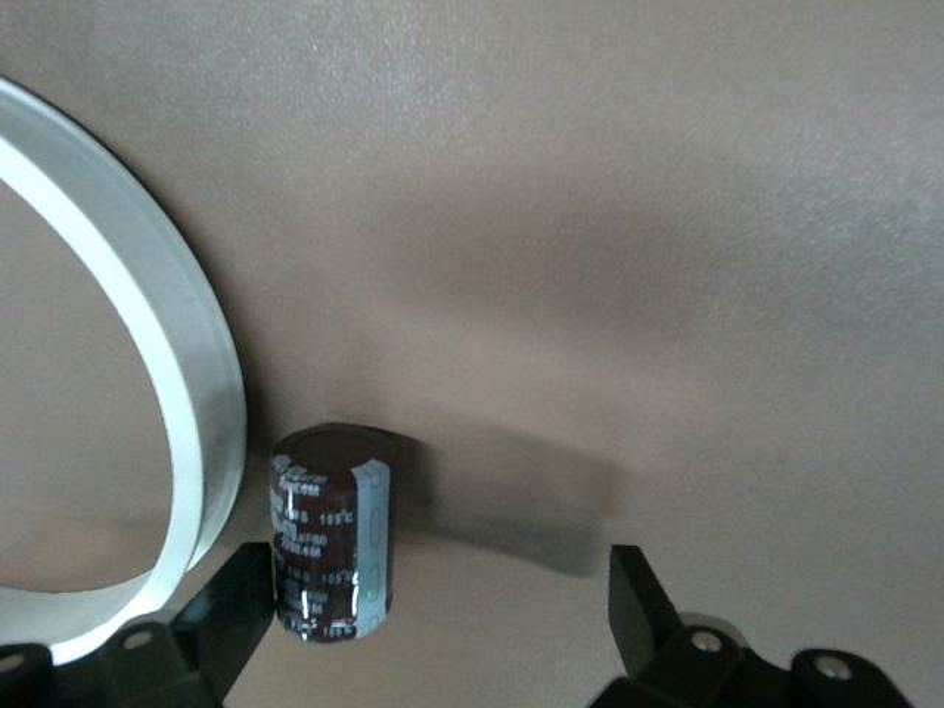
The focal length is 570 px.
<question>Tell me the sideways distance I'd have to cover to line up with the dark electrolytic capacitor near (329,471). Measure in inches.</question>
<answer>1 in to the left</answer>
